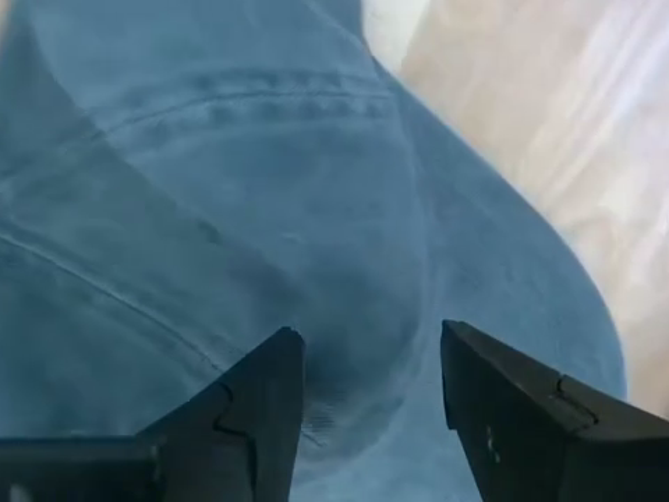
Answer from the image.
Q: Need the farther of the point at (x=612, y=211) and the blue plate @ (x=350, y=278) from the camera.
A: no blue plate in this image
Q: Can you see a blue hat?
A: yes
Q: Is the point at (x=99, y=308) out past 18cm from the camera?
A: no
